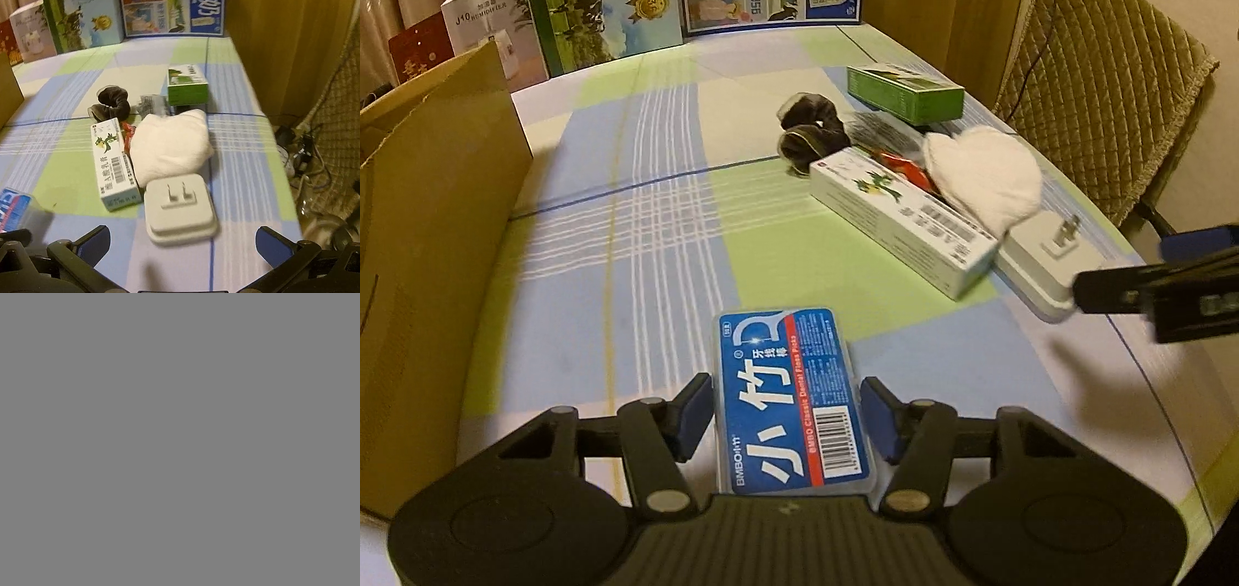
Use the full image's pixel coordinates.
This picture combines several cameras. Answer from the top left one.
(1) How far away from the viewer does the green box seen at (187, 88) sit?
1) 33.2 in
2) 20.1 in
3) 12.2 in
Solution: 3)
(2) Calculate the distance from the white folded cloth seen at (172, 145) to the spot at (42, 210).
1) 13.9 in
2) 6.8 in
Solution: 2)
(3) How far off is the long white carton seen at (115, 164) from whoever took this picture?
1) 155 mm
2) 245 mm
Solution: 2)
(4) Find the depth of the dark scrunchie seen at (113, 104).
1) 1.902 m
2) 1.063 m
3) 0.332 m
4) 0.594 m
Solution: 3)
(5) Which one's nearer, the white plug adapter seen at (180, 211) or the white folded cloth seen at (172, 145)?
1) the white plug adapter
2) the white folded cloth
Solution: 1)
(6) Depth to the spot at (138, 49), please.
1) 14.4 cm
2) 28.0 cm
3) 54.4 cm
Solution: 3)
